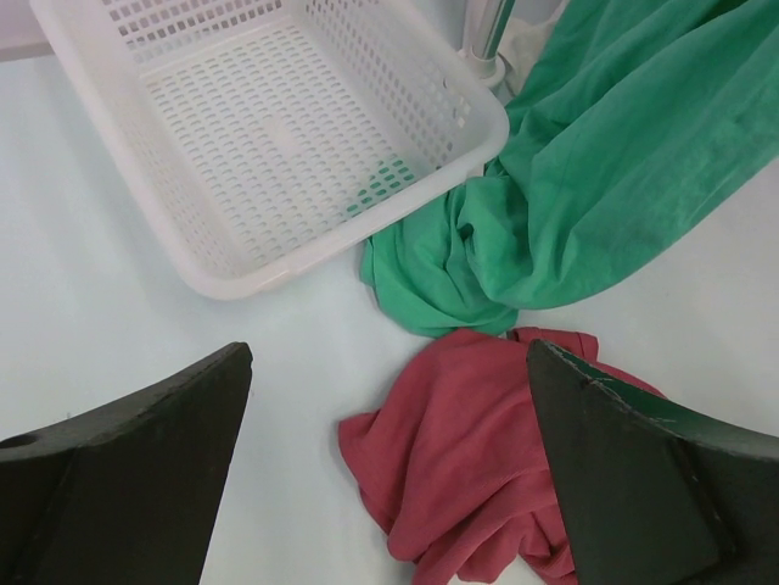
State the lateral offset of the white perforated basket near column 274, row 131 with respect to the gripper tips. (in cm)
left 11.4 centimetres
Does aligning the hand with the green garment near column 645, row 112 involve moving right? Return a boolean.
true
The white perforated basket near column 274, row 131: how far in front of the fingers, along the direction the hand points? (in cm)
34.1 centimetres
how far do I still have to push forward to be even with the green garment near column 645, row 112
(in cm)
17.0 centimetres
